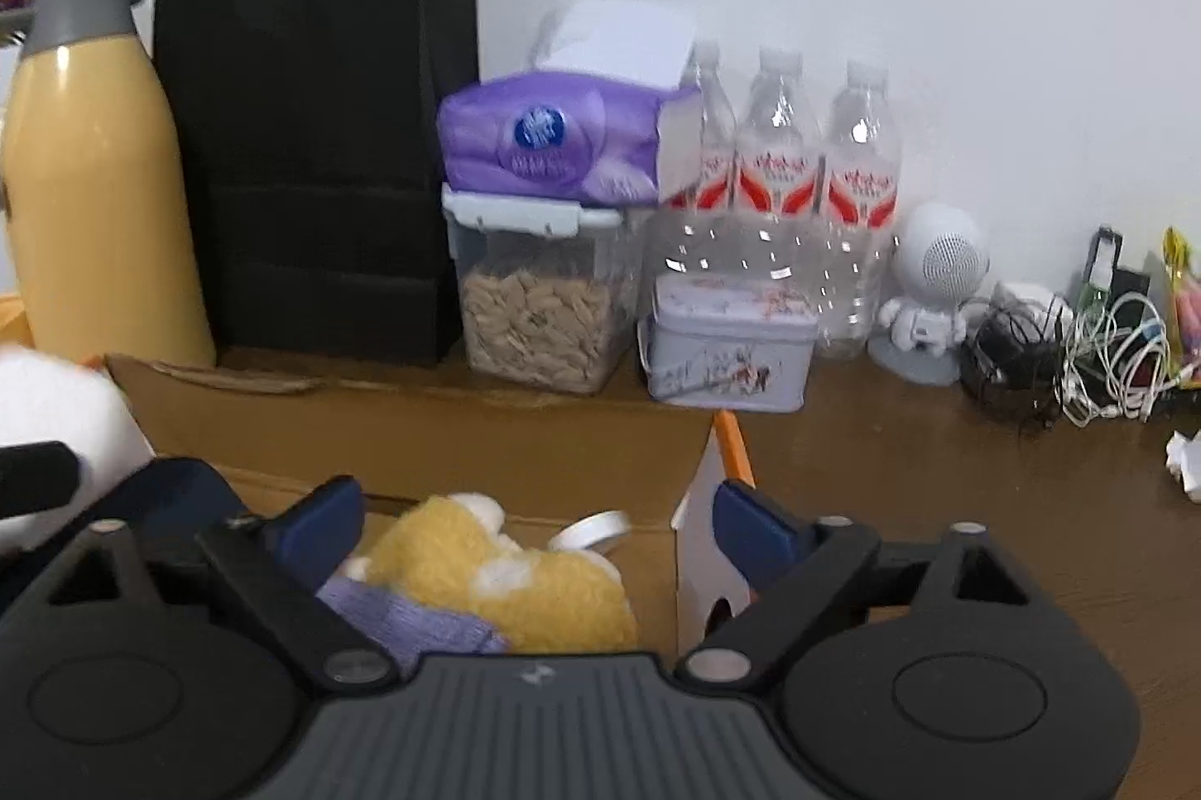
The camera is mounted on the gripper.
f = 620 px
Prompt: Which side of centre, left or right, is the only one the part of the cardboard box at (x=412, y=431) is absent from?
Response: Right.

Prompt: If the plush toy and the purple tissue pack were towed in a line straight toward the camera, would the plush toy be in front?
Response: Yes.

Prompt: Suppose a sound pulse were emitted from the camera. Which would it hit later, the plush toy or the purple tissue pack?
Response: The purple tissue pack.

